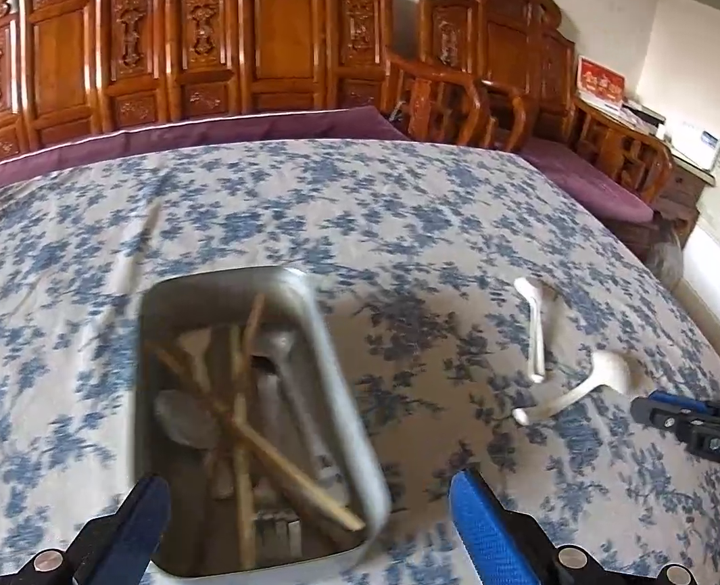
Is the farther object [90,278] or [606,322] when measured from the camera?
[606,322]

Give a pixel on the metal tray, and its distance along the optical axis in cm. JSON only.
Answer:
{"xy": [341, 393], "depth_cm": 23.6}

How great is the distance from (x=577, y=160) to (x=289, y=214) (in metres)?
1.252

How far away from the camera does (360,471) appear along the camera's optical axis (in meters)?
0.217

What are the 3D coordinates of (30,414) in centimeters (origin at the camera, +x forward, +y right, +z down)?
(22.7, -24.4, 8.1)

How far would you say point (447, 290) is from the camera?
40.2 cm

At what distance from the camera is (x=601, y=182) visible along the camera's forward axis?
1.144m

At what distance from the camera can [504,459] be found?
0.866ft

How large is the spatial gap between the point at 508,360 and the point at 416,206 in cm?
26.0

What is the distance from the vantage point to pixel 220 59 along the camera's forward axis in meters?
1.084

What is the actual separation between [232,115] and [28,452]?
119.6cm

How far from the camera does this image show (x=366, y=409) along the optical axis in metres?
0.282

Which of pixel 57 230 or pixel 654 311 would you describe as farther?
pixel 654 311

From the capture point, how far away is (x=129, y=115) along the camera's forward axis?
106.9cm

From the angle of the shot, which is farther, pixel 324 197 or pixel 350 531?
pixel 324 197

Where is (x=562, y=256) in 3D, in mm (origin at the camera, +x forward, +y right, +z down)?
(505, 267, -56)

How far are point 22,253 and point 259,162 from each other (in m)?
0.354

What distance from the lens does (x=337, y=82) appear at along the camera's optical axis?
1.226 metres
